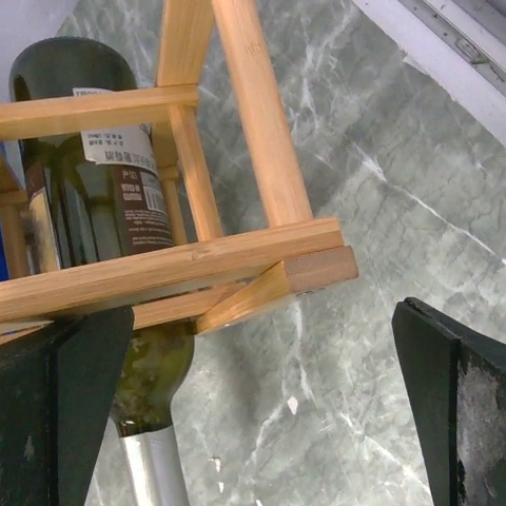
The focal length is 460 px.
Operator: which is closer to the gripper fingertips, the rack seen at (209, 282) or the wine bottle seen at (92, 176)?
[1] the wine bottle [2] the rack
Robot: [2]
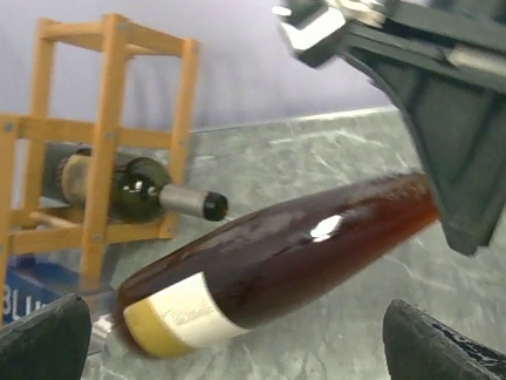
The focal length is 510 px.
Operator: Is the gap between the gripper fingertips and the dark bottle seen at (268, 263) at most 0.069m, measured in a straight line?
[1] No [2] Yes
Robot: [1]
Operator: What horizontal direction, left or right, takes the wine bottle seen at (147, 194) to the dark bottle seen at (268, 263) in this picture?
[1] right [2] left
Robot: [1]
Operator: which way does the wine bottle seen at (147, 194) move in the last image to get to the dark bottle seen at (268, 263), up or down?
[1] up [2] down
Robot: [2]
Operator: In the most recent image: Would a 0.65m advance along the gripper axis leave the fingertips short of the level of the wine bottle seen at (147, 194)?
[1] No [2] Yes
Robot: [1]
